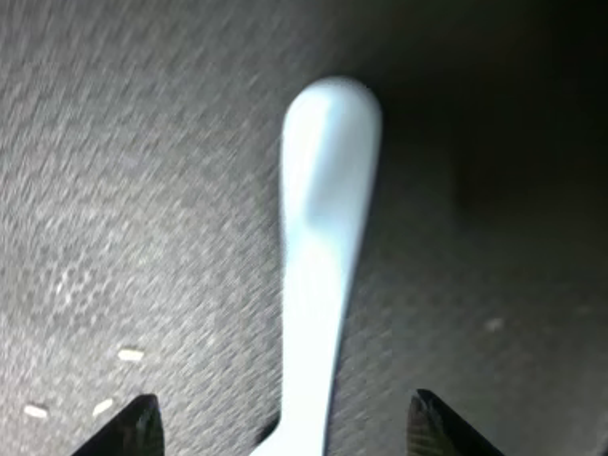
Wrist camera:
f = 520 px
Not the pixel distance, the real one: how far is the surface at (271, 212) from the surface at (392, 183)? (Unit: centimeters) -> 3.2 centimeters.
How far is the surface at (392, 183) from me, looking through this camera? (Unit: centimeters) -> 13.2 centimeters.
Estimate the true distance between the surface at (32, 64) and the surface at (495, 285). (Unit: centimeters) -> 13.0 centimeters.
Report the depth value at the surface at (72, 34). (Unit: centimeters) -> 12.4 centimeters.
What's the camera depth reading for the surface at (32, 64)? (Unit: centimeters) -> 12.6 centimeters.
how far away is the surface at (495, 285) from the camera in this shot
(Unit: centimeters) -> 13.8 centimeters.
Work out how far the surface at (341, 213) is from the surface at (66, 220). (Unit: centimeters) -> 7.3 centimeters.
